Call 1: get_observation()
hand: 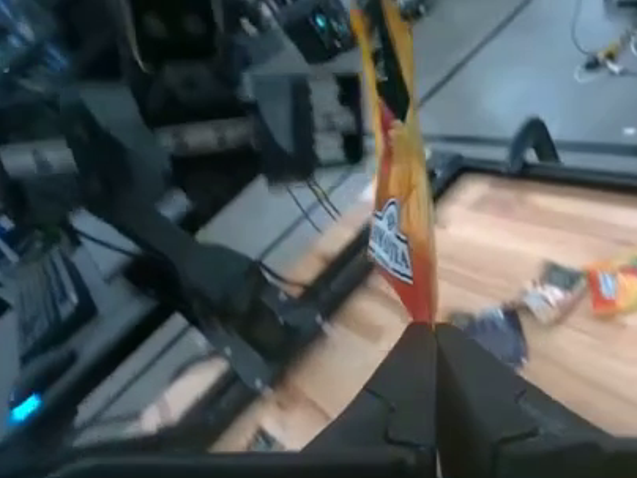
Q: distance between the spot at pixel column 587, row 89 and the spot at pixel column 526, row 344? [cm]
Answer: 229.8cm
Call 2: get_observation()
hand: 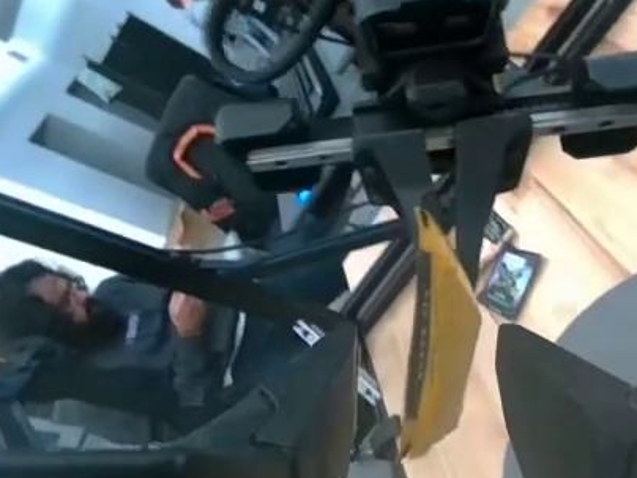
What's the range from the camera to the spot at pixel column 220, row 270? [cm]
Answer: 65.4cm
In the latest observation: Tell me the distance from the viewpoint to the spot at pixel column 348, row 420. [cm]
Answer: 9.1cm
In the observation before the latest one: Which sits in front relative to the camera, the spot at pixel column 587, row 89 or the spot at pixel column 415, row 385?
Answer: The spot at pixel column 415, row 385
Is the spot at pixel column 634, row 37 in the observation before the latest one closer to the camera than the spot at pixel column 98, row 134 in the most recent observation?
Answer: Yes
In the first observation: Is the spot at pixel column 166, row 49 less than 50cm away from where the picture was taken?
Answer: Yes
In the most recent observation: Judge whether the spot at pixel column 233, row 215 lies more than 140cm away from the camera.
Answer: Yes
